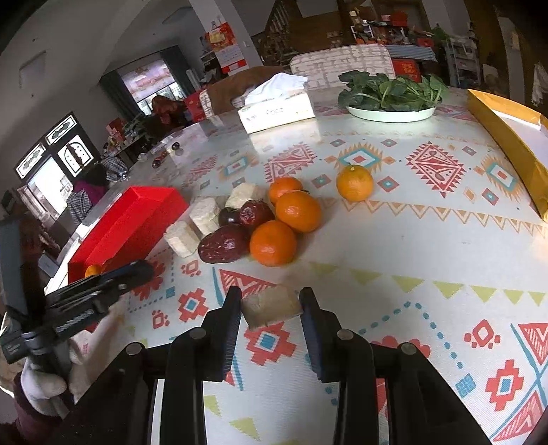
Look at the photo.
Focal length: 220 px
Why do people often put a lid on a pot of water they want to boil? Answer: To keep heat in.
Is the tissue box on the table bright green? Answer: No, it's white.
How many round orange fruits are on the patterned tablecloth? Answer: There are four round orange fruits on the tablecloth.
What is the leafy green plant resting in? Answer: A shallow white dish.
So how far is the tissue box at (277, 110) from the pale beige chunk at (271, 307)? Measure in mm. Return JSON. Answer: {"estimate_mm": 367}
